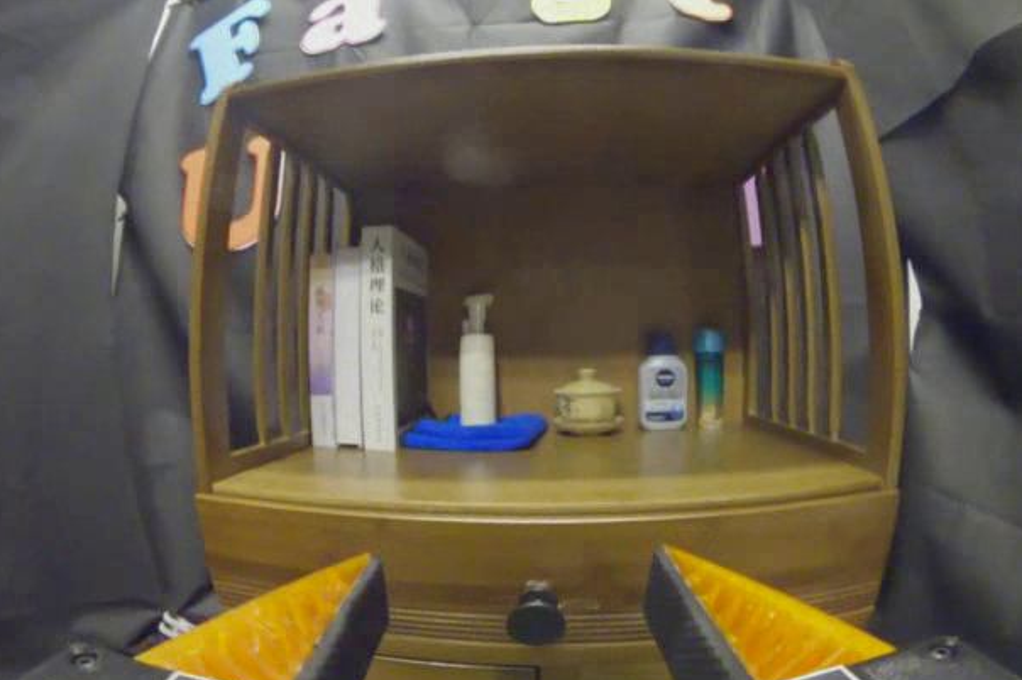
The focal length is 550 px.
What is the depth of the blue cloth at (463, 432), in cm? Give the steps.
Real span ≈ 15.1 cm
Edge pixels: (406, 434), (543, 431)
Span in pixels = √((543 − 406)² + (434 − 431)²) = 137 px
Distance from the camera = focal length × real span ÷ span in pixels = 550 × 15.1 ÷ 137 = 60.6 cm
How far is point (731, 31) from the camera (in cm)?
108.4
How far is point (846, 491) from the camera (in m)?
0.34
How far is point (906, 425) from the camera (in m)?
0.86
